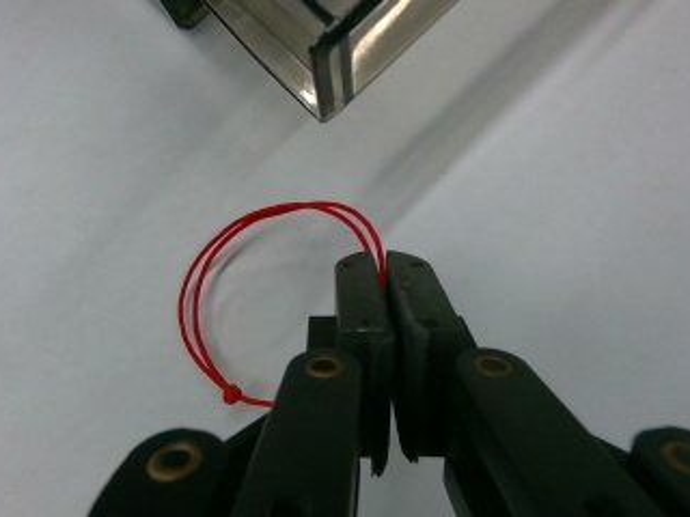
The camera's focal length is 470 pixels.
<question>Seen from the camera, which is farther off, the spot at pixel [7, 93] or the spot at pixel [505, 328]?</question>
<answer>the spot at pixel [7, 93]</answer>
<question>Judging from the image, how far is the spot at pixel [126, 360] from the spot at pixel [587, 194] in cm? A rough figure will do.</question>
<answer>14 centimetres</answer>
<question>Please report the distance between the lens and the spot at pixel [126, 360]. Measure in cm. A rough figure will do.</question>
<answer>13 centimetres</answer>
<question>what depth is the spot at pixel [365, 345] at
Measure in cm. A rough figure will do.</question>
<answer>8 centimetres</answer>
